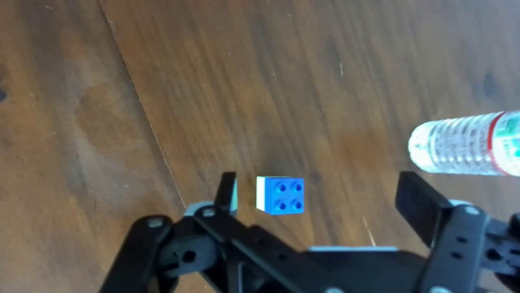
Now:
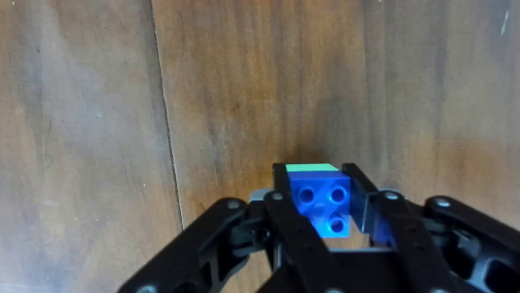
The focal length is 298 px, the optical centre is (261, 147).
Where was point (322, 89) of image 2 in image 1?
[258, 131]
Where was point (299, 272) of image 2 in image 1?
on the gripper
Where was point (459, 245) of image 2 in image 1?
on the gripper
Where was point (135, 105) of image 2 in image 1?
[148, 173]
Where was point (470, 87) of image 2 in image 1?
[336, 107]
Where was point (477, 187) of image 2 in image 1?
[360, 161]
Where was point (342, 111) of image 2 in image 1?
[273, 140]
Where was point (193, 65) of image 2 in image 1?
[179, 138]
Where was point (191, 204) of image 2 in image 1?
hidden
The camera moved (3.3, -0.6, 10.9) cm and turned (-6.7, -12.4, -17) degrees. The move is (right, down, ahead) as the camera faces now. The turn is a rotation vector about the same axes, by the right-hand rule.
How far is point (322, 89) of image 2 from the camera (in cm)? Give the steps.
Match in image 1: (258, 131)
Lens distortion: small
With the camera's turn undone = (258, 131) rotated by (6.7, 12.4, 17) degrees = (333, 105)
Disparity in y = 105 - 89 = 16 px
Pixels from centre = 105 - 147 = -42 px
Depth = (focal length * move down - pixels from centre * move ahead) / disparity = (298 * (-0.6) - (-42) * 10.9) / 16 = (-178.8 - (-457.8)) / 16 = 279 / 16 = 17.4 cm
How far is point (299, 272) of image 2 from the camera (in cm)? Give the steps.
Match in image 1: it moves with the camera, so can't triangulate
Depth by eye ~ 7.7 cm
